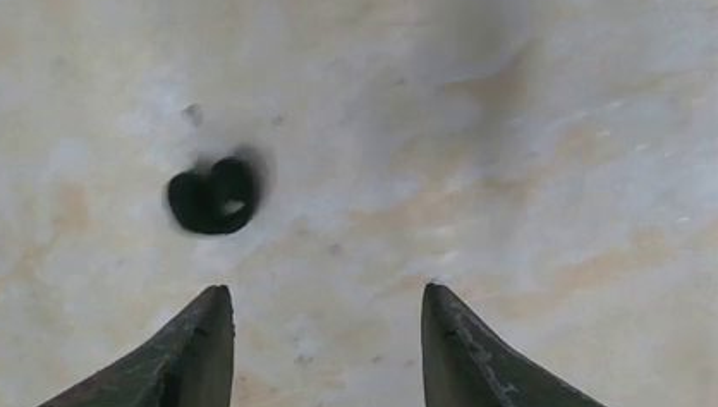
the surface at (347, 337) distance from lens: 22.6 centimetres
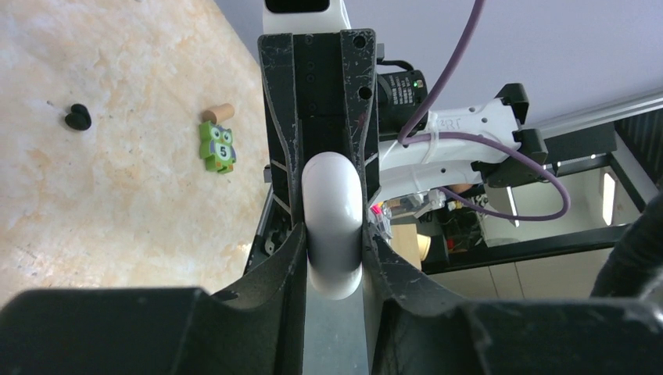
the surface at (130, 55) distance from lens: 41.1 centimetres
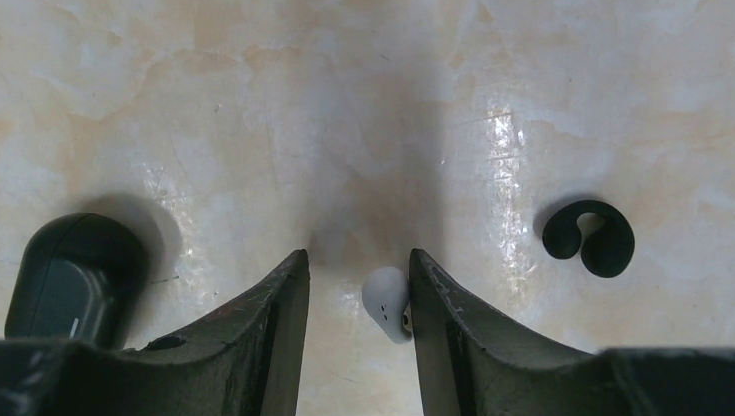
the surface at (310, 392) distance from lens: 17.4 centimetres
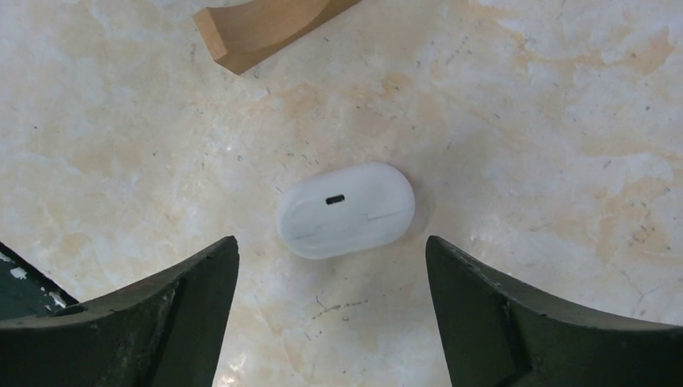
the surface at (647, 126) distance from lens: 15.5 centimetres
